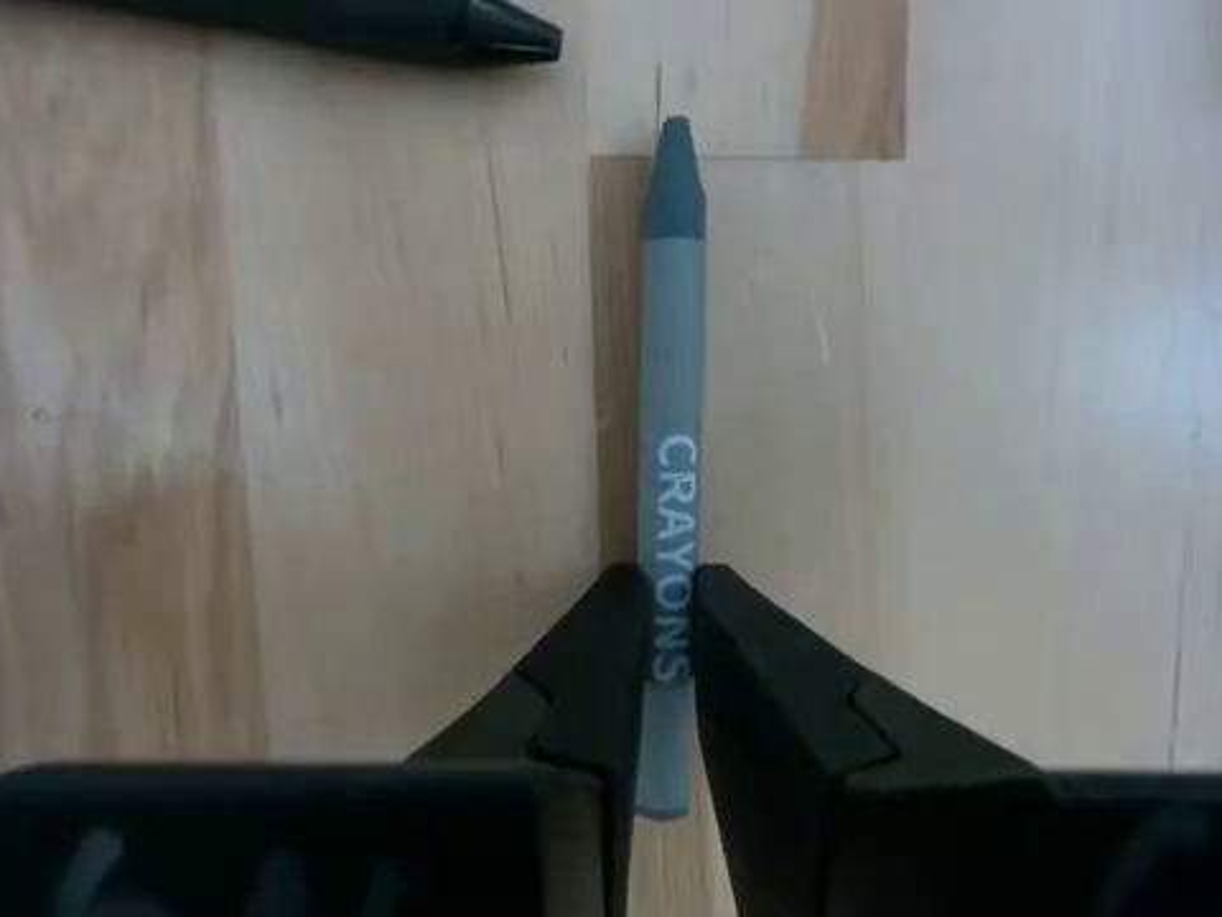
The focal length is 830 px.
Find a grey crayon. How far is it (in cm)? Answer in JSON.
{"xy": [673, 217], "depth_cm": 9.5}
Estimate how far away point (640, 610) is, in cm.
9.1
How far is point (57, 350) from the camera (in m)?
0.091
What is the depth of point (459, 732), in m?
0.064
